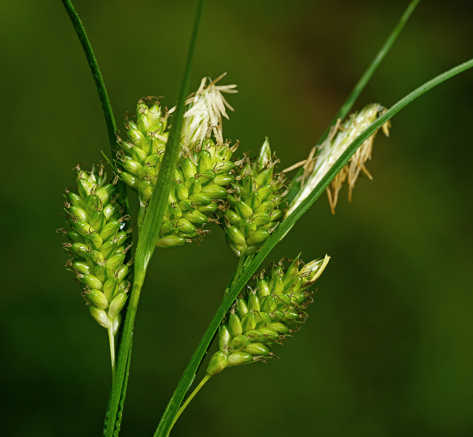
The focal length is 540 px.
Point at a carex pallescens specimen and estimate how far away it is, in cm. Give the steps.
Location: (98, 248)
Edges: (93, 166), (113, 370)
Span in the image = √((113 − 93)² + (370 − 166)²) = 205 px
Physical span ≈ 2.0 cm
Depth = focal length × physical span / span in the image = 540 × 2.0 / 205 = 5.3 cm
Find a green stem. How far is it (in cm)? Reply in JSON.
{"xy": [190, 398], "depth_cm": 5.2}
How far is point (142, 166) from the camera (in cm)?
5.4
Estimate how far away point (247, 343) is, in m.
0.054
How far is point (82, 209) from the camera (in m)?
0.054
